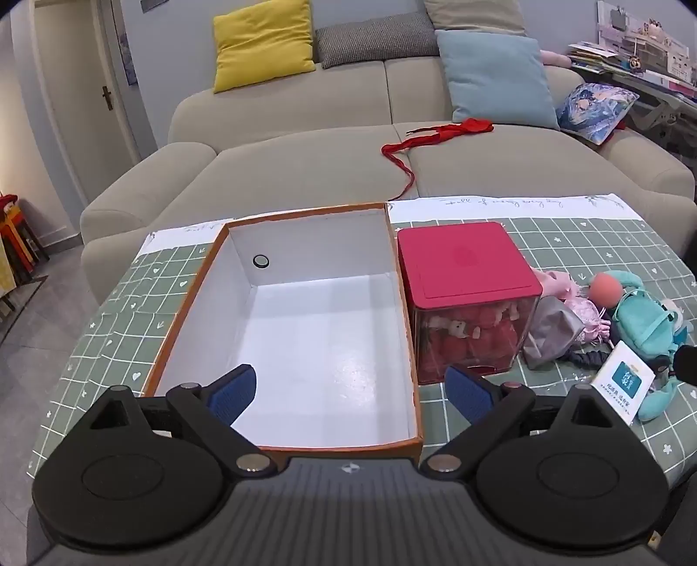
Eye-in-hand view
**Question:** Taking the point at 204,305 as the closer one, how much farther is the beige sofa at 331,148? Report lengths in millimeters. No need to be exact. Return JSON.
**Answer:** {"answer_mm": 592}

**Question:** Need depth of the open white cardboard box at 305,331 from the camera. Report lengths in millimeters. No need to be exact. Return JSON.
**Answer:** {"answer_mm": 403}

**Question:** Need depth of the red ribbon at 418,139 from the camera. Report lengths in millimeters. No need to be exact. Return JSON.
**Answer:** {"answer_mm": 829}

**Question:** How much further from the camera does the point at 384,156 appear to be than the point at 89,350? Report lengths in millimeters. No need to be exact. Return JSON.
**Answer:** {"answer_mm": 400}

